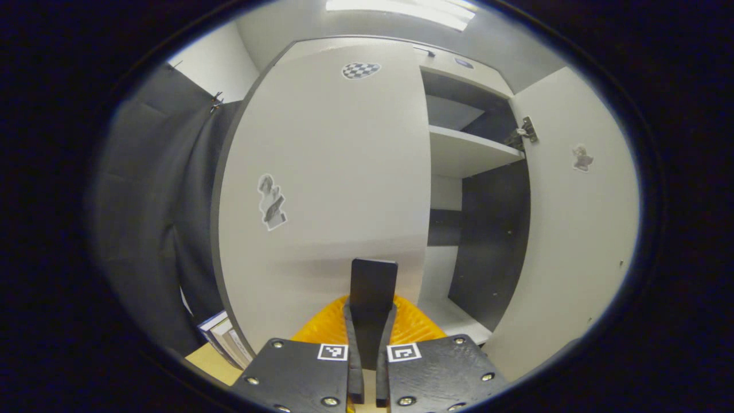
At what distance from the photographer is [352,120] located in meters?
0.182

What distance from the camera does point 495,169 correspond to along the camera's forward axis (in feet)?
1.208

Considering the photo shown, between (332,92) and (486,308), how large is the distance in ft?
1.946

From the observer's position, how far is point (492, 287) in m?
0.333

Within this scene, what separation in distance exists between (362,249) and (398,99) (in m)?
0.205

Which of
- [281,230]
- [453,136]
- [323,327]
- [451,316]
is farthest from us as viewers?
[451,316]

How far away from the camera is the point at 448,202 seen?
1.663 ft

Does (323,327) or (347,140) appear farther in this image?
(347,140)

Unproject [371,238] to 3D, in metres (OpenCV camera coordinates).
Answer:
(0.005, 0.034, 0.177)

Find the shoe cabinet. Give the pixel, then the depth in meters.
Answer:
(458, 155), 0.327 meters

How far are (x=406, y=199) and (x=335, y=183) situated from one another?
7.3cm

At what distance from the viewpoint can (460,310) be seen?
0.432 metres

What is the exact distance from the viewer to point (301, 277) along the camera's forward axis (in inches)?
6.78

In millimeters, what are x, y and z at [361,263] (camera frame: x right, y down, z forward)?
(-3, 41, 117)

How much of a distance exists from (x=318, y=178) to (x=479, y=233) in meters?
0.456

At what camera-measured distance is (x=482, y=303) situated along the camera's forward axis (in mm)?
350

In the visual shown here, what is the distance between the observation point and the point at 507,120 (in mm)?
277

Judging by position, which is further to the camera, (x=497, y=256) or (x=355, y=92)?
(x=497, y=256)
